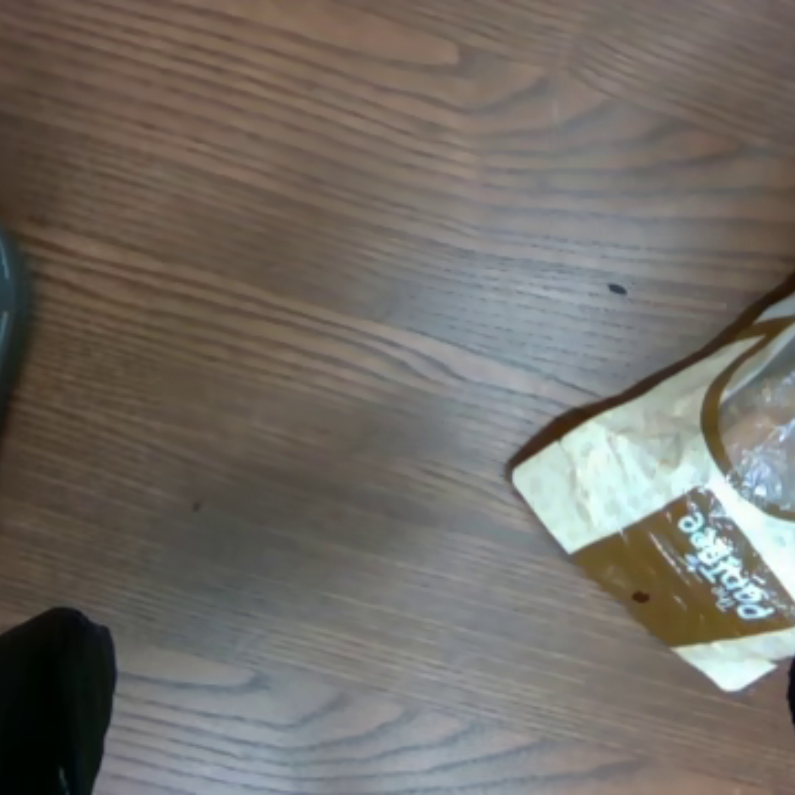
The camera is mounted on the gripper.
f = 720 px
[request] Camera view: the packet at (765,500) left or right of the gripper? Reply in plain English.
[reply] The packet at (765,500) lies to the gripper's right.
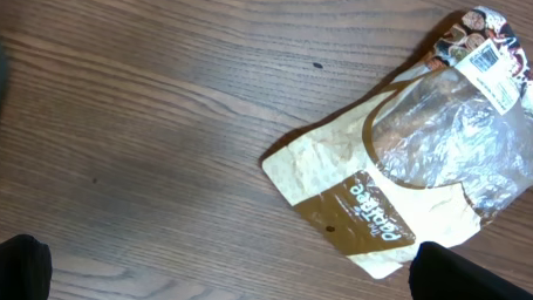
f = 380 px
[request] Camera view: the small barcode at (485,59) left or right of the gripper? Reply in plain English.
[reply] The small barcode at (485,59) lies to the gripper's right.
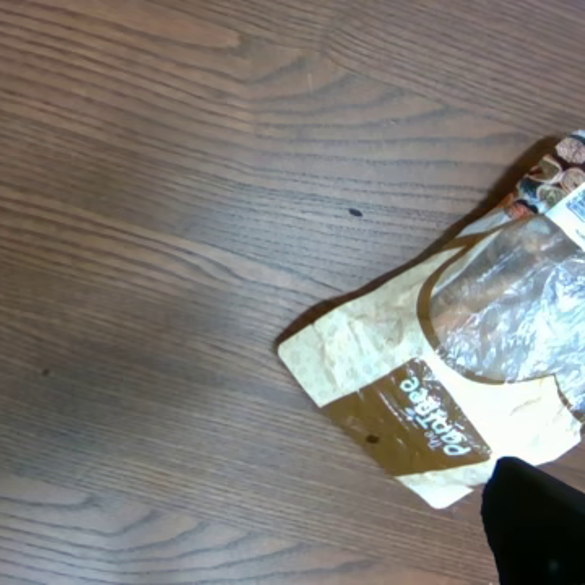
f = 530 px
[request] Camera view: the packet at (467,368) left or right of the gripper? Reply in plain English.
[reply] The packet at (467,368) lies to the gripper's right.
